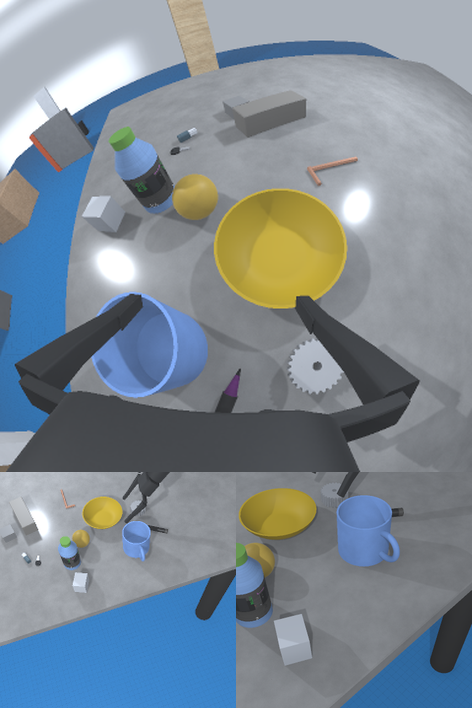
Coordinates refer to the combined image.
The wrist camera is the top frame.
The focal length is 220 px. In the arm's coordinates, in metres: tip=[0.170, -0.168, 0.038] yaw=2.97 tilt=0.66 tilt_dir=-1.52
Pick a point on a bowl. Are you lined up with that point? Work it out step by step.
Bowl: pixel (279, 247)
Spot straight below the gripper: (239, 322)
Gap right in the picture: about 0.047 m
Gap up in the picture: about 0.079 m
Picture right, in the arm's axes = (cos(yaw), sin(yaw)) = (cos(2.97), sin(2.97)) = (-0.985, 0.171)
Picture up, in the arm's axes = (-sin(yaw), cos(yaw)) = (-0.171, -0.985)
Move = gap right * picture right + gap up * picture up = 0.047 * (-0.985, 0.171) + 0.079 * (-0.171, -0.985) = (-0.060, -0.070) m
Goal = tip + move = (0.170, -0.168) + (-0.060, -0.070) = (0.110, -0.238) m
Distance to move = sqrt((-0.060)^2 + (-0.070)^2) = 0.092 m
Lined up (within 0.02 m)? 0.092 >= 0.02, so no
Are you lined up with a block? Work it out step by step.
Block: pixel (103, 214)
Spot straight below the gripper: (239, 322)
Gap right in the picture: about -0.182 m
Gap up in the picture: about 0.133 m
Picture right, in the arm's axes = (cos(yaw), sin(yaw)) = (cos(2.97), sin(2.97)) = (-0.985, 0.171)
Picture up, in the arm's axes = (-sin(yaw), cos(yaw)) = (-0.171, -0.985)
Move = gap right * picture right + gap up * picture up = -0.182 * (-0.985, 0.171) + 0.133 * (-0.171, -0.985) = (0.157, -0.162) m
Goal = tip + move = (0.170, -0.168) + (0.157, -0.162) = (0.327, -0.330) m
Distance to move = sqrt(0.157^2 + (-0.162)^2) = 0.226 m
Lined up (within 0.02 m)? 0.226 >= 0.02, so no
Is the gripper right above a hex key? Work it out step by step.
Hex key: pixel (326, 166)
Spot straight below the gripper: (239, 322)
Gap right in the picture: about 0.132 m
Gap up in the picture: about 0.199 m
Picture right, in the arm's axes = (cos(yaw), sin(yaw)) = (cos(2.97), sin(2.97)) = (-0.985, 0.171)
Picture up, in the arm's axes = (-sin(yaw), cos(yaw)) = (-0.171, -0.985)
Move = gap right * picture right + gap up * picture up = 0.132 * (-0.985, 0.171) + 0.199 * (-0.171, -0.985) = (-0.164, -0.173) m
Goal = tip + move = (0.170, -0.168) + (-0.164, -0.173) = (0.006, -0.341) m
Distance to move = sqrt((-0.164)^2 + (-0.173)^2) = 0.238 m
Lined up (within 0.02 m)? 0.238 >= 0.02, so no
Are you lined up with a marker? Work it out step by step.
Marker: pixel (229, 396)
Spot straight below the gripper: (239, 322)
Gap right in the picture: about -0.008 m
Gap up in the picture: about -0.073 m
Picture right, in the arm's axes = (cos(yaw), sin(yaw)) = (cos(2.97), sin(2.97)) = (-0.985, 0.171)
Picture up, in the arm's axes = (-sin(yaw), cos(yaw)) = (-0.171, -0.985)
Move = gap right * picture right + gap up * picture up = -0.008 * (-0.985, 0.171) + (-0.073) * (-0.171, -0.985) = (0.020, 0.071) m
Goal = tip + move = (0.170, -0.168) + (0.020, 0.071) = (0.190, -0.097) m
Distance to move = sqrt(0.020^2 + 0.071^2) = 0.074 m
Lined up (within 0.02 m)? 0.074 >= 0.02, so no
